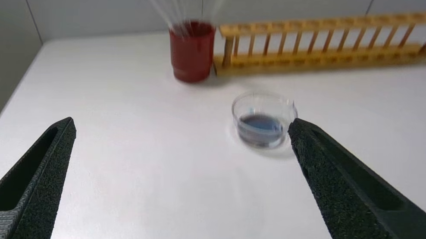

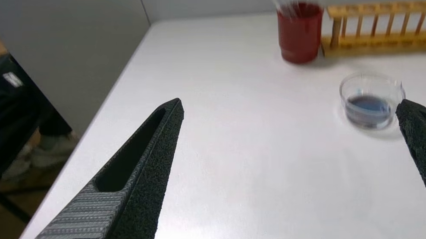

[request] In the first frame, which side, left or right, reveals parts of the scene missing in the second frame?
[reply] right
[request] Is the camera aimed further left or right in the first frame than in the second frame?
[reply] right
